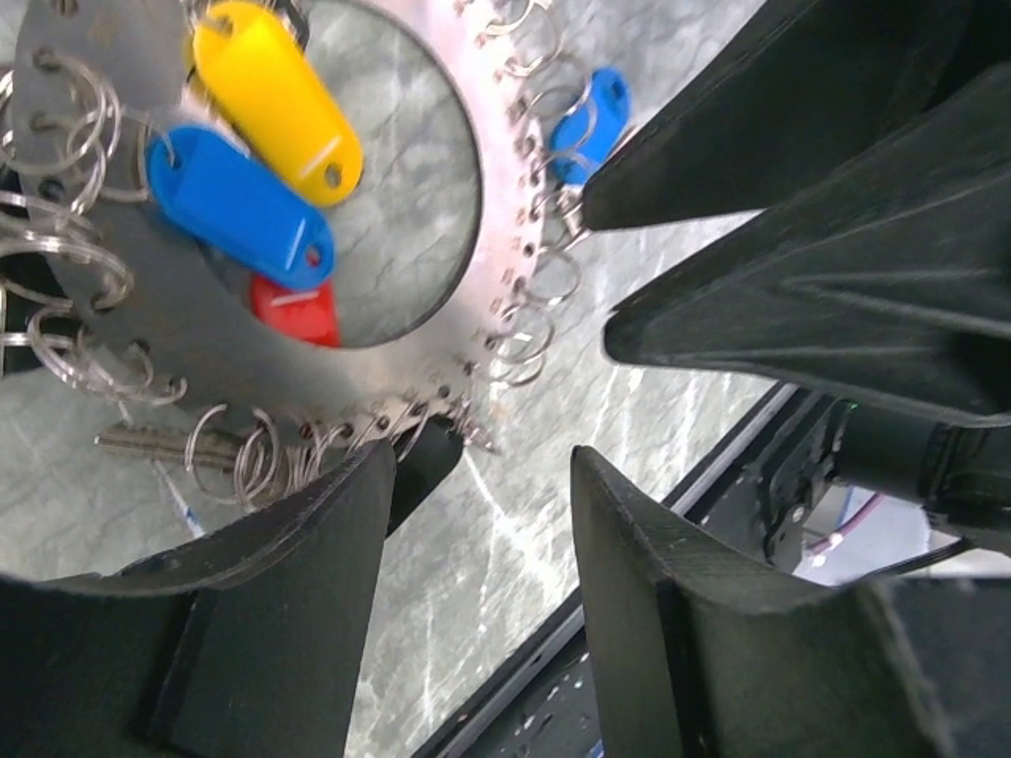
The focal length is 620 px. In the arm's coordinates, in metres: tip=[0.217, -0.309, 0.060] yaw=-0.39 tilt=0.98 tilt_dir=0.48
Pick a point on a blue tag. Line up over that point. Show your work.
Blue tag: at (212, 190)
Going straight down, the gripper lands at: (373, 419)
Offset right in the image ~ -0.045 m
Offset up in the image ~ 0.060 m
Image right, in the arm's axes = (cos(yaw), sin(yaw)) = (cos(-0.39), sin(-0.39)) = (0.925, -0.380)
Image up, in the arm's axes = (-sin(yaw), cos(yaw)) = (0.380, 0.925)
Move = offset right * image right + offset up * image up = -0.045 * (0.925, -0.380) + 0.060 * (0.380, 0.925) = (-0.019, 0.073) m
Goal = tip + move = (0.217, -0.309) + (-0.019, 0.073) = (0.198, -0.236) m
Distance to move = sqrt((-0.019)**2 + 0.073**2) = 0.075 m
Already lined up (within 0.02 m)? 0.075 >= 0.02, so no
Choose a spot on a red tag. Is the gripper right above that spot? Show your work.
Red tag: at (304, 316)
Going straight down, the gripper lands at: (373, 419)
Offset right in the image ~ -0.022 m
Offset up in the image ~ 0.032 m
Image right, in the arm's axes = (cos(yaw), sin(yaw)) = (cos(-0.39), sin(-0.39)) = (0.925, -0.380)
Image up, in the arm's axes = (-sin(yaw), cos(yaw)) = (0.380, 0.925)
Move = offset right * image right + offset up * image up = -0.022 * (0.925, -0.380) + 0.032 * (0.380, 0.925) = (-0.008, 0.038) m
Goal = tip + move = (0.217, -0.309) + (-0.008, 0.038) = (0.209, -0.271) m
Distance to move = sqrt((-0.008)**2 + 0.038**2) = 0.039 m
Lined up (within 0.02 m)? 0.039 >= 0.02, so no
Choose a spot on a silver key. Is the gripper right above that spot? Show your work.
Silver key: at (152, 442)
Going straight down, the gripper lands at: (373, 419)
Offset right in the image ~ -0.059 m
Offset up in the image ~ 0.004 m
Image right, in the arm's axes = (cos(yaw), sin(yaw)) = (cos(-0.39), sin(-0.39)) = (0.925, -0.380)
Image up, in the arm's axes = (-sin(yaw), cos(yaw)) = (0.380, 0.925)
Move = offset right * image right + offset up * image up = -0.059 * (0.925, -0.380) + 0.004 * (0.380, 0.925) = (-0.053, 0.026) m
Goal = tip + move = (0.217, -0.309) + (-0.053, 0.026) = (0.164, -0.283) m
Distance to move = sqrt((-0.053)**2 + 0.026**2) = 0.059 m
Lined up (within 0.02 m)? 0.059 >= 0.02, so no
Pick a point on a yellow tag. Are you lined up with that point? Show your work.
Yellow tag: at (255, 70)
Going straight down, the gripper lands at: (373, 419)
Offset right in the image ~ -0.035 m
Offset up in the image ~ 0.086 m
Image right, in the arm's axes = (cos(yaw), sin(yaw)) = (cos(-0.39), sin(-0.39)) = (0.925, -0.380)
Image up, in the arm's axes = (-sin(yaw), cos(yaw)) = (0.380, 0.925)
Move = offset right * image right + offset up * image up = -0.035 * (0.925, -0.380) + 0.086 * (0.380, 0.925) = (0.000, 0.093) m
Goal = tip + move = (0.217, -0.309) + (0.000, 0.093) = (0.217, -0.216) m
Distance to move = sqrt(0.000**2 + 0.093**2) = 0.093 m
Lined up (within 0.02 m)? 0.093 >= 0.02, so no
